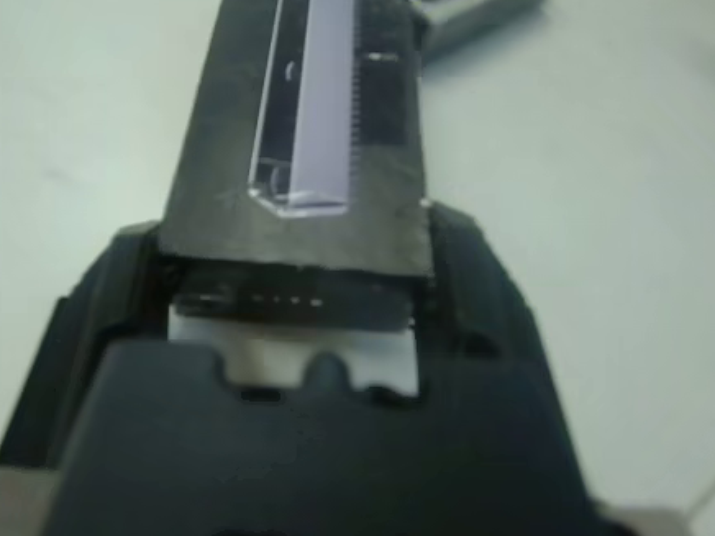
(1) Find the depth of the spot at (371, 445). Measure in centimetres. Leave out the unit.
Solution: 4.9
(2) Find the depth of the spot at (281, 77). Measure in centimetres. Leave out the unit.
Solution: 11.6
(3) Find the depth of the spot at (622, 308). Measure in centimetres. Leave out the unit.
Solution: 16.0
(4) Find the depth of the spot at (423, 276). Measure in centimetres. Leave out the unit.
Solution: 9.3
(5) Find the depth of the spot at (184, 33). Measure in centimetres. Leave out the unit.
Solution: 16.2
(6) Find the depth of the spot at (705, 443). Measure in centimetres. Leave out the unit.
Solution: 14.3
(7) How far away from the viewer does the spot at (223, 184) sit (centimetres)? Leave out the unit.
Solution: 9.7
